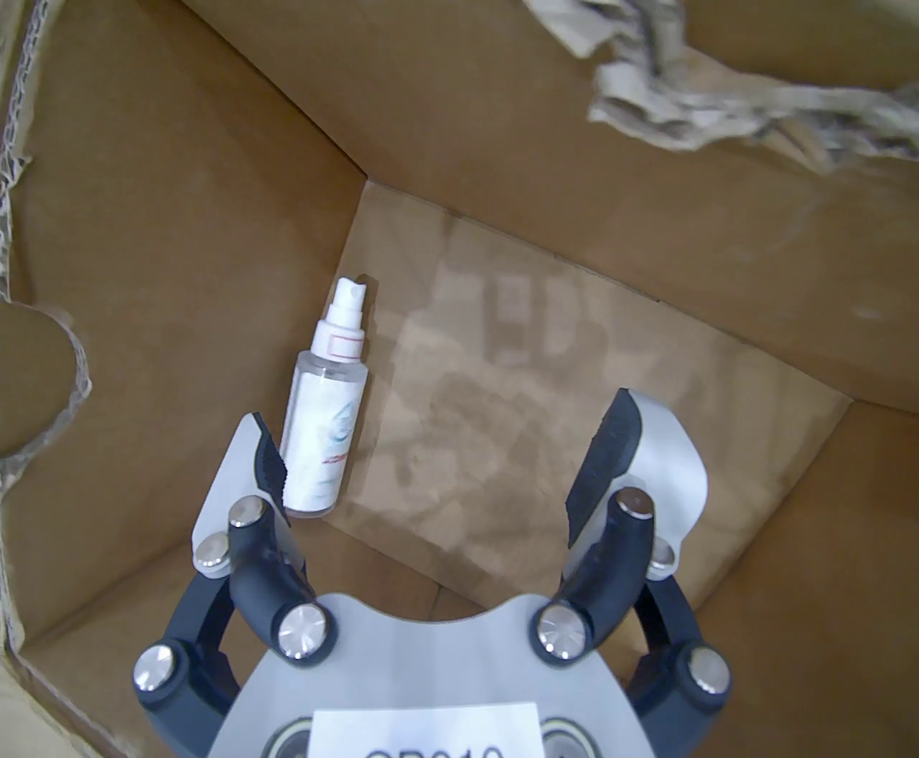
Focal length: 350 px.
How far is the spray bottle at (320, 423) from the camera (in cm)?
21.2
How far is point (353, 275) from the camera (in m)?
0.218
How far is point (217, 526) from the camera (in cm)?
8.2
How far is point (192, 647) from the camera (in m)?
0.064
